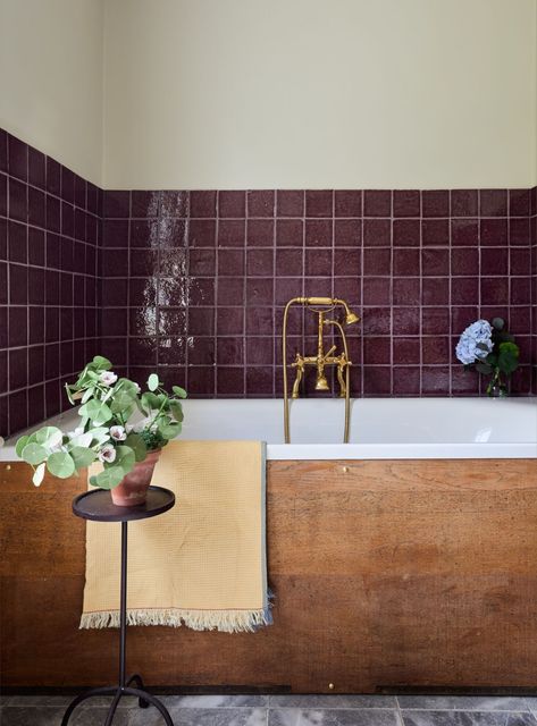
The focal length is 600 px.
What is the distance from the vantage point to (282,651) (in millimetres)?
1606

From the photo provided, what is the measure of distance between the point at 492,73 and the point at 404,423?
1544mm

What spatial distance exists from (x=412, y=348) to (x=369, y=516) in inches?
47.6

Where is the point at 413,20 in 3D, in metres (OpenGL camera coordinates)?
(0.62, 1.46, -2.58)

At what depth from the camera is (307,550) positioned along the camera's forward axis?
1.58 m

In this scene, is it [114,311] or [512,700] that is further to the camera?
[114,311]

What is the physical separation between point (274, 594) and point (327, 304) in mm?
1367

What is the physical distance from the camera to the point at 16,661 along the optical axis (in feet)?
5.31

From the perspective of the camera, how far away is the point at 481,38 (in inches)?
101

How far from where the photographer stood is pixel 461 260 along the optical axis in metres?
2.62

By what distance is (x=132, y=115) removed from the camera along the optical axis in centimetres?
261

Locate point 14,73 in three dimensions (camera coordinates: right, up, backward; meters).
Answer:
(-0.74, 0.84, -1.75)

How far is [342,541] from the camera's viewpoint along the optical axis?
158 cm

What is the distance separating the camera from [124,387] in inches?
52.8

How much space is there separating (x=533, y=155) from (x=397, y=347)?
1.01 metres

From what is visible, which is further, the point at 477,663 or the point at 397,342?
the point at 397,342

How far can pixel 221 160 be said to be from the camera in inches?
103

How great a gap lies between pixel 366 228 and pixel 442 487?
1.38m

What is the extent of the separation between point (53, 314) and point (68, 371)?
0.25 m

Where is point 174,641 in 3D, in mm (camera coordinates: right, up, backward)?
(-250, -739, -1604)

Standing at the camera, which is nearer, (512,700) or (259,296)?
(512,700)
